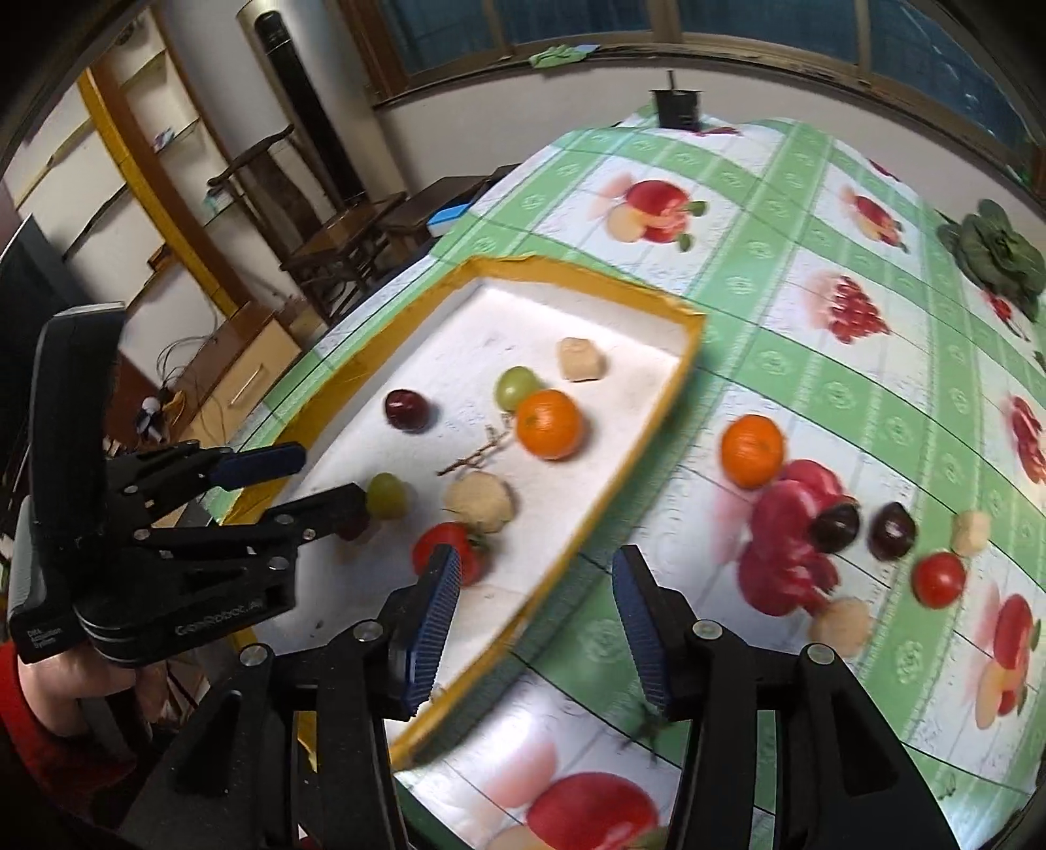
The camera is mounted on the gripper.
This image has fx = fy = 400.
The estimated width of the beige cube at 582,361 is 0.027m.
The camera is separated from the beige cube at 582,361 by 0.229m.
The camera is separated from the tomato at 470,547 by 0.179m.
